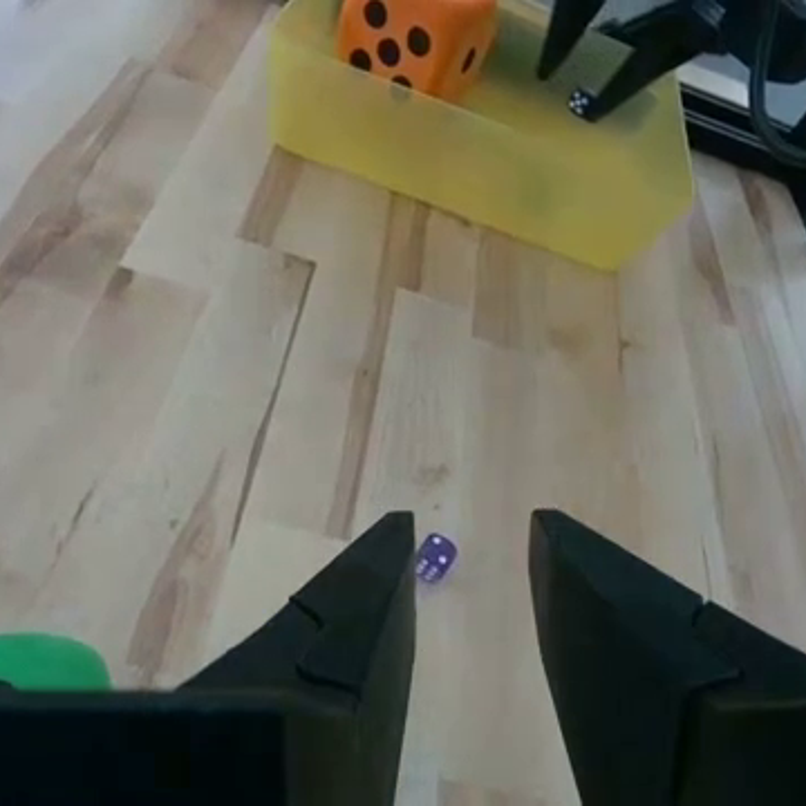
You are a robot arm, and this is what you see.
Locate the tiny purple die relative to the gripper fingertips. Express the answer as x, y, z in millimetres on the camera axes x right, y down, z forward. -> (0, 36, 174)
